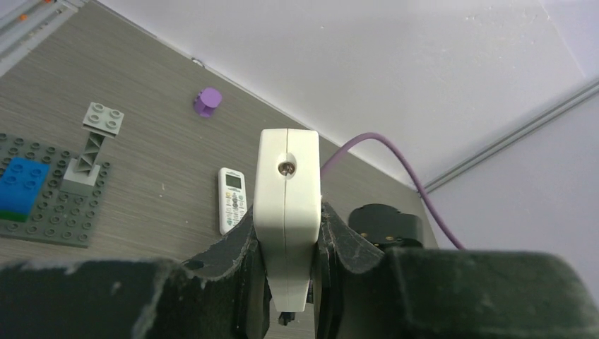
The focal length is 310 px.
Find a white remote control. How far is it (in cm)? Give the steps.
Position in the image: (232, 201)
Edge pixels: (219, 201), (246, 200)
Span in the image = √((246 - 219)² + (201 - 200)²) = 27 px
Physical span ≈ 4.9 cm
Distance from the camera = focal length × physical span / span in the image = 310 × 4.9 / 27 = 56.3 cm
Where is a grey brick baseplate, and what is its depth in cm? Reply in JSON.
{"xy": [43, 212], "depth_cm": 34.9}
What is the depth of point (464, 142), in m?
0.998
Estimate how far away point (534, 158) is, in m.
0.902
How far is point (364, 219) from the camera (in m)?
0.280
